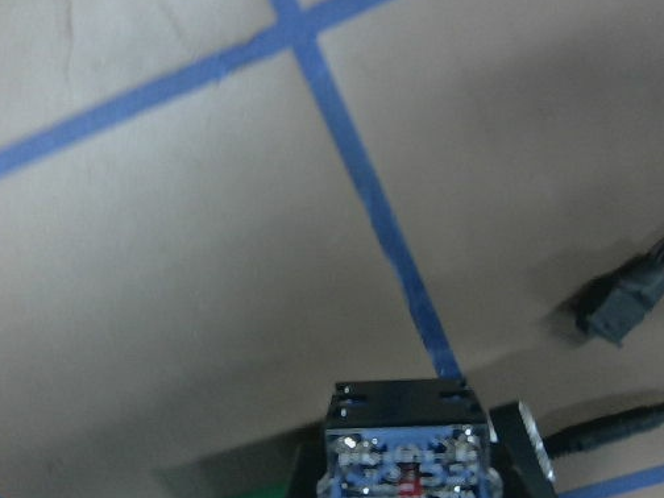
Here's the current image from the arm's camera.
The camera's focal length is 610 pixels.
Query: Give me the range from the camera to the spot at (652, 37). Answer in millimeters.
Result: 213
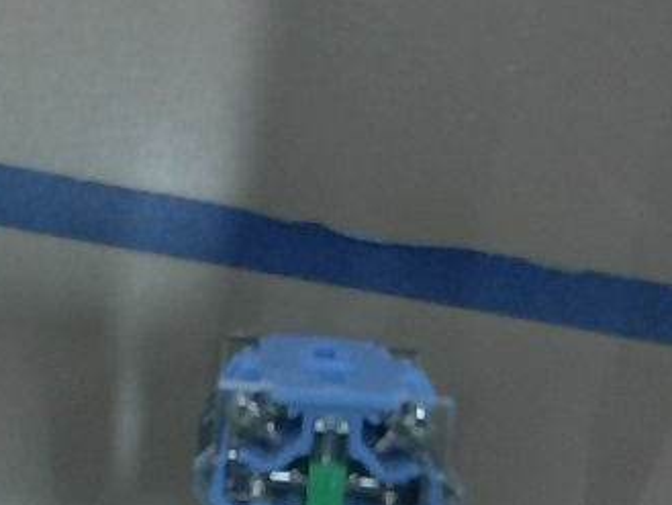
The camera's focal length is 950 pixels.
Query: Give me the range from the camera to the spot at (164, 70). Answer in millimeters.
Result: 147
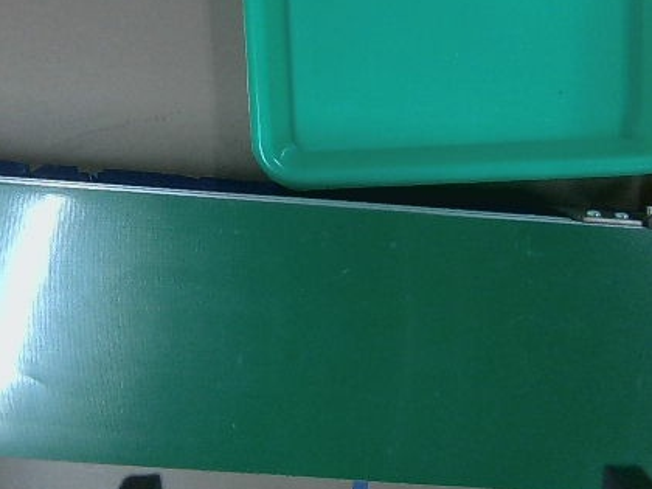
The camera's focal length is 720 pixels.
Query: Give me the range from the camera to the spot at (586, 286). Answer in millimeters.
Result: 379
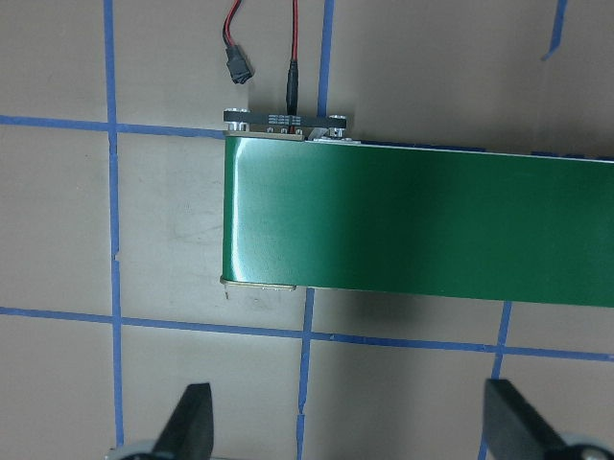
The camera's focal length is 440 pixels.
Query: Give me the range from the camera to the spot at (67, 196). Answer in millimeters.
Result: 531
